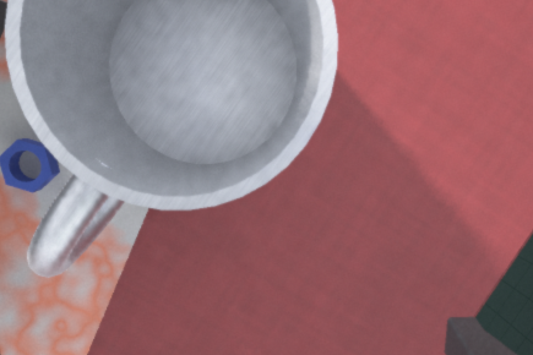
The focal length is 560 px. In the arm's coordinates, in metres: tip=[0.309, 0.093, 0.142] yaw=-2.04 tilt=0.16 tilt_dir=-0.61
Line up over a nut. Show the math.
Nut: at (15, 170)
Where the gripper would land: (235, 245)
Gap right in the picture: about -0.074 m
Gap up in the picture: about 0.030 m
Picture right, in the arm's axes = (cos(yaw), sin(yaw)) = (cos(-2.04), sin(-2.04)) = (-0.452, -0.892)
Picture up, in the arm's axes = (-sin(yaw), cos(yaw)) = (0.892, -0.452)
Move = gap right * picture right + gap up * picture up = -0.074 * (-0.452, -0.892) + 0.030 * (0.892, -0.452) = (0.060, 0.052) m
Goal = tip + move = (0.309, 0.093) + (0.060, 0.052) = (0.369, 0.145) m
Distance to move = sqrt(0.060^2 + 0.052^2) = 0.079 m
Already lined up (within 0.02 m)? 0.079 >= 0.02, so no
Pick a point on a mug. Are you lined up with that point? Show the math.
Mug: at (166, 50)
Where the gripper would land: (235, 245)
Gap right in the picture: about -0.021 m
Gap up in the picture: about 0.069 m
Picture right, in the arm's axes = (cos(yaw), sin(yaw)) = (cos(-2.04), sin(-2.04)) = (-0.452, -0.892)
Picture up, in the arm's axes = (-sin(yaw), cos(yaw)) = (0.892, -0.452)
Move = gap right * picture right + gap up * picture up = -0.021 * (-0.452, -0.892) + 0.069 * (0.892, -0.452) = (0.071, -0.012) m
Goal = tip + move = (0.309, 0.093) + (0.071, -0.012) = (0.380, 0.081) m
Distance to move = sqrt(0.071^2 + (-0.012)^2) = 0.072 m
Lined up (within 0.02 m)? 0.072 >= 0.02, so no
